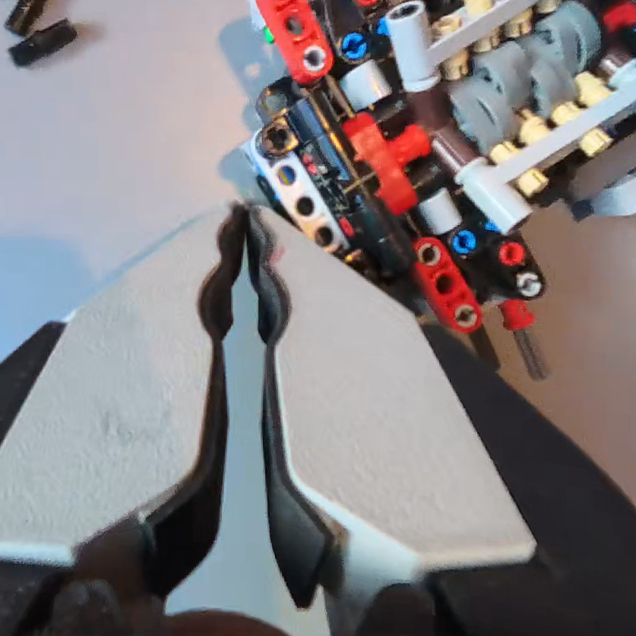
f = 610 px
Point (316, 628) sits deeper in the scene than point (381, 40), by 1.8 inches.
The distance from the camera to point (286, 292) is 4.0 inches.
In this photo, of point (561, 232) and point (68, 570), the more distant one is point (561, 232).
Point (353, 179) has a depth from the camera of 5.1 inches.
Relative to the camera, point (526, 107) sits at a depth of 5.3 inches.
